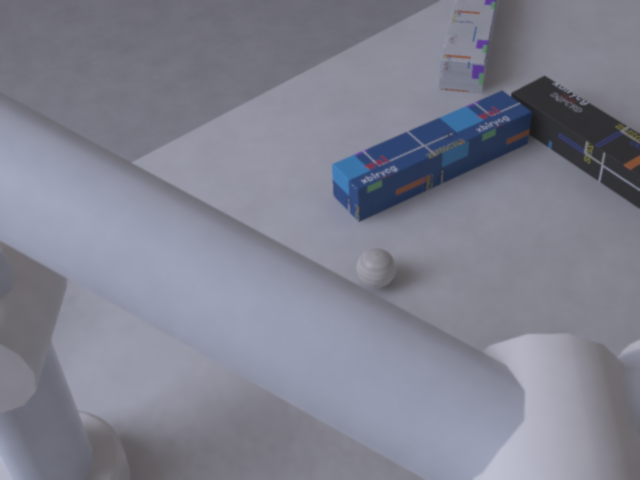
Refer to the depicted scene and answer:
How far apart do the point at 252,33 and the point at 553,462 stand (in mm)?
2133

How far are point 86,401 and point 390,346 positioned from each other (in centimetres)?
43.8

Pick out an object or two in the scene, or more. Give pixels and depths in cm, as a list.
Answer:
- ball [376,267]: 79.2 cm

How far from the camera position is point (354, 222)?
2.867 feet

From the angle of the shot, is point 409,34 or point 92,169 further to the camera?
point 409,34

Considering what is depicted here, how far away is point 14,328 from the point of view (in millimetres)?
522

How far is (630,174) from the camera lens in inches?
33.75

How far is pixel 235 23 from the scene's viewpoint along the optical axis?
7.923 ft

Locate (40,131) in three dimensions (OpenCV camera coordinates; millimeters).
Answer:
(-115, -45, 394)

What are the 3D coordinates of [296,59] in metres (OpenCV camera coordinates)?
(-0.056, -0.430, 2.287)

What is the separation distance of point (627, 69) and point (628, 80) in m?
0.020

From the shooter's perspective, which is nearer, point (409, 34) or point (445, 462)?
point (445, 462)

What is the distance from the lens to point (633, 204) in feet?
2.859

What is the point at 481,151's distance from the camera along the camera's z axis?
908mm

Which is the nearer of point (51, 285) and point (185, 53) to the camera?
point (51, 285)

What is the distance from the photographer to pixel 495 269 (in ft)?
2.702

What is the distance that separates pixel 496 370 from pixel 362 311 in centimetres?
5.7

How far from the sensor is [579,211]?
0.870m
